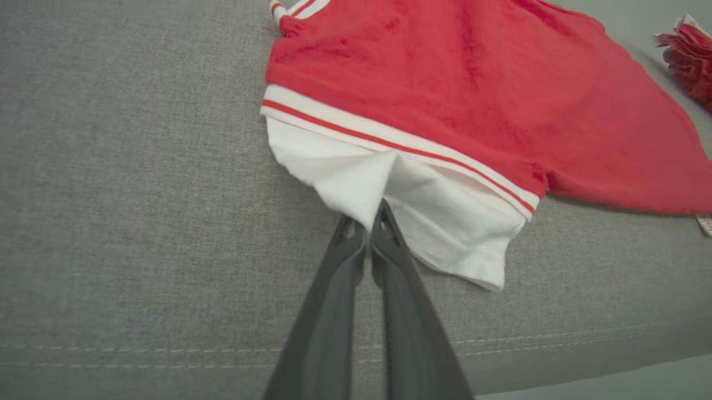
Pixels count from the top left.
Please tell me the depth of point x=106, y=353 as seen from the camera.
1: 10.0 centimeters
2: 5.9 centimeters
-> 1
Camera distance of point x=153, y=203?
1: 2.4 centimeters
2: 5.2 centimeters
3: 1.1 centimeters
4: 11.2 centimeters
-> 4
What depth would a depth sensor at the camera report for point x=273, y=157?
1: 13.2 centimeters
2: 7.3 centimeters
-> 1
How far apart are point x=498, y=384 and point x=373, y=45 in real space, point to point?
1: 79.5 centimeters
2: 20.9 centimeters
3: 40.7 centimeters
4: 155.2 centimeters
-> 2
